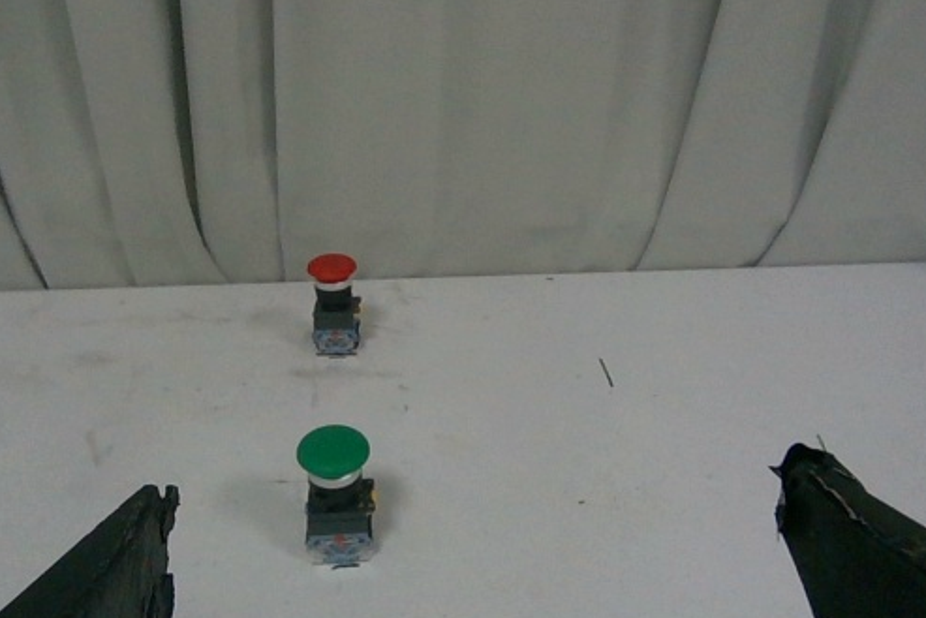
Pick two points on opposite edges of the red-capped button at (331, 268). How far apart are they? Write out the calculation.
Actual span ≈ 3.7 cm
Edge pixels: (307, 268), (355, 268)
Span in pixels = 355 - 307 = 48 px
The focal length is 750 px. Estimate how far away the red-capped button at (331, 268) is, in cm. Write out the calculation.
Distance from the camera = focal length * actual span / span in pixels = 750 * 3.7 / 48 = 57.8 cm
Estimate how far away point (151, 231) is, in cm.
67.0
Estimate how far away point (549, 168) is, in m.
0.636
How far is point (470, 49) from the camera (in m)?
0.574
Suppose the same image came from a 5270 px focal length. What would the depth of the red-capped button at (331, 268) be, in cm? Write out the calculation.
Distance from the camera = focal length * actual span / span in pixels = 5270 * 3.7 / 48 = 406.2 cm
